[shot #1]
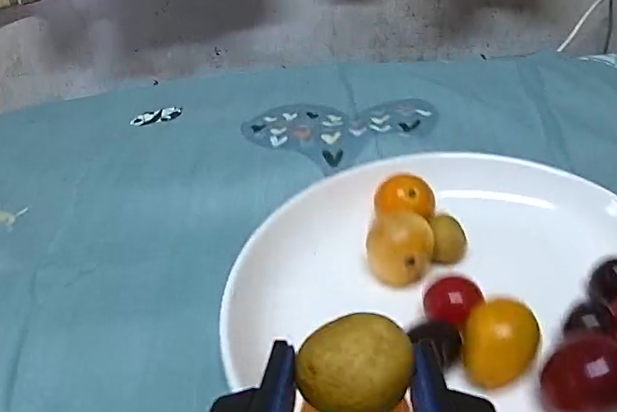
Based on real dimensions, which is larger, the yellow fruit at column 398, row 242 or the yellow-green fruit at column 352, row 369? the yellow fruit
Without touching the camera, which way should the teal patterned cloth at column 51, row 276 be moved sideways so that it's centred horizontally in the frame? right
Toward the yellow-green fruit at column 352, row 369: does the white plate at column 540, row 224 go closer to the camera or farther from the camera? closer
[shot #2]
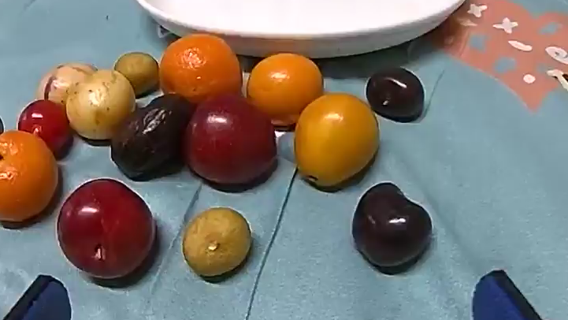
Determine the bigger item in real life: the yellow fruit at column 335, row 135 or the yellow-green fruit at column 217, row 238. the yellow fruit
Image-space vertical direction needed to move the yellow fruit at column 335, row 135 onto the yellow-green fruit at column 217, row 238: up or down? down
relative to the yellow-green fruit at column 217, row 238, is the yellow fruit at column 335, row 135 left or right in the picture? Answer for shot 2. right
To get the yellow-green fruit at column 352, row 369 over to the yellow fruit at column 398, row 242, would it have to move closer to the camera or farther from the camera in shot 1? farther
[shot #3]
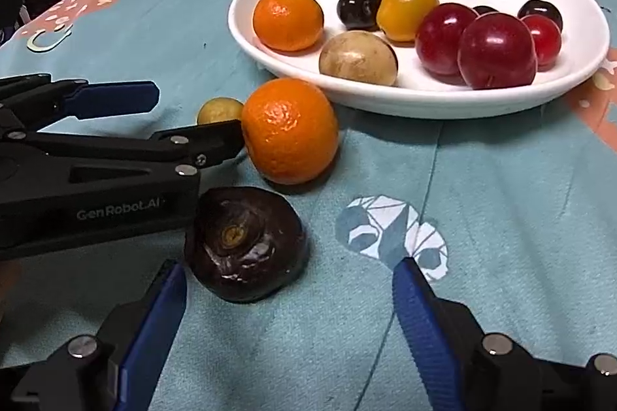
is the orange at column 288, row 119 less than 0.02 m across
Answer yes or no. no
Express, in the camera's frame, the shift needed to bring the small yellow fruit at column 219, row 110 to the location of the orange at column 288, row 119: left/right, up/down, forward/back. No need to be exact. 0.03 m right / 0.01 m down / 0.04 m back
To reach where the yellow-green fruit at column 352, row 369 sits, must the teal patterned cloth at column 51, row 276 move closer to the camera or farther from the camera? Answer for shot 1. closer
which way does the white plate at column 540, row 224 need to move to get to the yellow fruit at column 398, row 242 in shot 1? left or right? left
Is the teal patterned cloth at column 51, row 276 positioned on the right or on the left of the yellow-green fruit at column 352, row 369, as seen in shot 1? left
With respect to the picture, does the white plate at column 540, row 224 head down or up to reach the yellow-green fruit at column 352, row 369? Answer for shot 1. down
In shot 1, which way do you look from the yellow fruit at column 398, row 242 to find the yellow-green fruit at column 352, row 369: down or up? down
